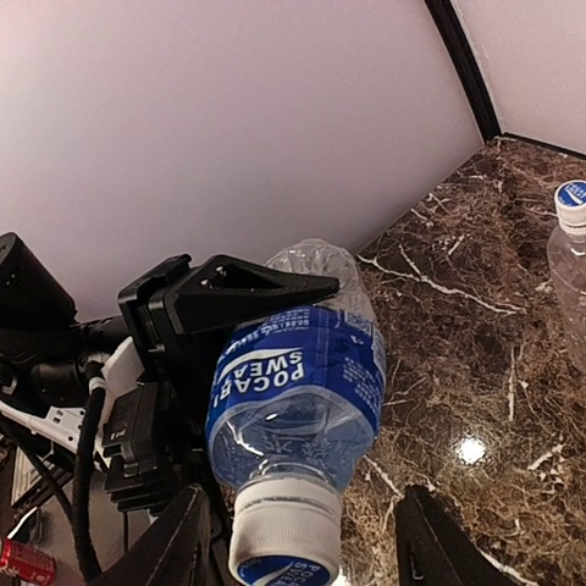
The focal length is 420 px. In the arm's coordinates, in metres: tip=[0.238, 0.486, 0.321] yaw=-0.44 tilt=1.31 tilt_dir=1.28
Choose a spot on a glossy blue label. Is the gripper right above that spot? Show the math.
Glossy blue label: pixel (270, 570)
Where the gripper would land: (324, 516)
Offset right in the picture: about -0.015 m
Offset up in the picture: about -0.015 m
Picture right, in the arm's axes = (cos(yaw), sin(yaw)) = (cos(-0.44), sin(-0.44)) = (0.905, -0.426)
Picture up, in the arm's axes = (-sin(yaw), cos(yaw)) = (0.426, 0.905)
Move = offset right * picture right + offset up * picture up = -0.015 * (0.905, -0.426) + (-0.015) * (0.426, 0.905) = (-0.020, -0.007) m
Goal = tip + move = (0.238, 0.486) + (-0.020, -0.007) = (0.218, 0.479) m
Length of the move = sqrt((-0.020)^2 + (-0.007)^2) = 0.021 m
Lined up (within 0.02 m)? 0.021 >= 0.02, so no
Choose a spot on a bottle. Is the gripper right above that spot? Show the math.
Bottle: pixel (299, 375)
Where the gripper would land: (324, 516)
Offset right in the picture: about -0.006 m
Offset up in the picture: about 0.048 m
Picture right, in the arm's axes = (cos(yaw), sin(yaw)) = (cos(-0.44), sin(-0.44)) = (0.905, -0.426)
Picture up, in the arm's axes = (-sin(yaw), cos(yaw)) = (0.426, 0.905)
Move = offset right * picture right + offset up * picture up = -0.006 * (0.905, -0.426) + 0.048 * (0.426, 0.905) = (0.015, 0.046) m
Goal = tip + move = (0.238, 0.486) + (0.015, 0.046) = (0.253, 0.532) m
Length of the move = sqrt(0.015^2 + 0.046^2) = 0.048 m
Lined up (within 0.02 m)? 0.048 >= 0.02, so no
